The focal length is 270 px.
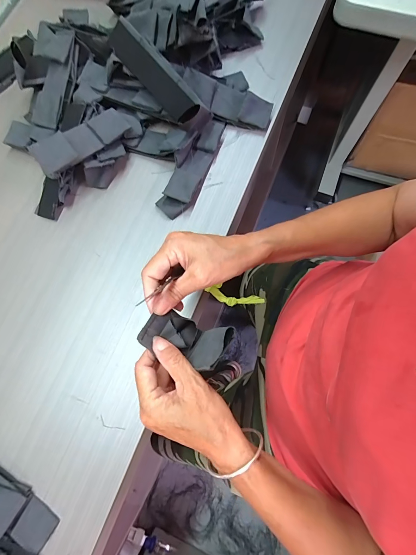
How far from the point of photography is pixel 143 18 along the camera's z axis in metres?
0.400

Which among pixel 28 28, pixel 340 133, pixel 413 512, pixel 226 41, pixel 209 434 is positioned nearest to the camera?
pixel 413 512

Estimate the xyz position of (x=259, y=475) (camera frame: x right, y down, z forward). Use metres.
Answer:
(0.044, 0.168, 0.232)

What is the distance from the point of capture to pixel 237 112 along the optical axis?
1.460ft

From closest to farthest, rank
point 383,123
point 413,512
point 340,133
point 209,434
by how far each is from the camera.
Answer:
point 413,512, point 209,434, point 383,123, point 340,133

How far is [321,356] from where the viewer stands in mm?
287

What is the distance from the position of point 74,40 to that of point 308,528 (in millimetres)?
683

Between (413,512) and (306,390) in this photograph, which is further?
(306,390)

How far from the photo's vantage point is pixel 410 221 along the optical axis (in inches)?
11.87

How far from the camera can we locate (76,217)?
44.7 centimetres

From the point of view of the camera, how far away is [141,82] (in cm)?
43.1

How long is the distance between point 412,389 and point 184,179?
14.91 inches

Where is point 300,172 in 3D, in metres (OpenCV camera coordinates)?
(0.428, -0.485, 1.263)

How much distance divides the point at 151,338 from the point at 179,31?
0.426 meters

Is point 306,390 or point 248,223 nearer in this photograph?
point 306,390

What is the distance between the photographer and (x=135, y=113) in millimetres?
456

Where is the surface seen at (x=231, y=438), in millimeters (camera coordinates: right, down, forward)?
(19, 136, 231)

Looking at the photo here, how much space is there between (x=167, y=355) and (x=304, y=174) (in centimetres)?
125.9

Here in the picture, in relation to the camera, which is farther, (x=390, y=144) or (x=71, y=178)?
(x=390, y=144)

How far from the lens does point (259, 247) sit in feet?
0.904

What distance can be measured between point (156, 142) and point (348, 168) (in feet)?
3.037

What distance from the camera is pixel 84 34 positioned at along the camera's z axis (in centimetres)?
44.4

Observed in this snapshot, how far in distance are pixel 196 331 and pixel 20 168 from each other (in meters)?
0.439
